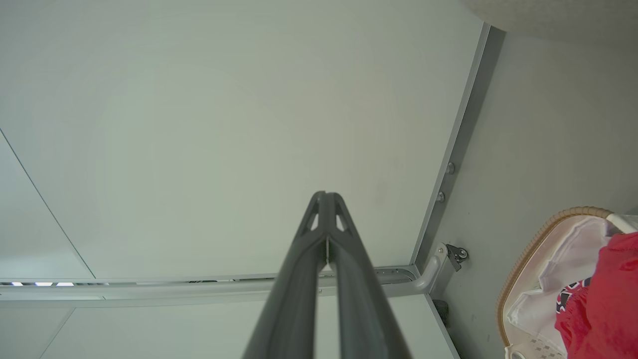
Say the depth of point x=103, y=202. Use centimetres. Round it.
67 centimetres

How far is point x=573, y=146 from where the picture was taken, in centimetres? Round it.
42 centimetres

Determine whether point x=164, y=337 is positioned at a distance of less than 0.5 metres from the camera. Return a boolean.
false

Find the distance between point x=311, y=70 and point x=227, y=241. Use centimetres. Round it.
59 centimetres

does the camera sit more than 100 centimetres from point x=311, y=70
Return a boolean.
false

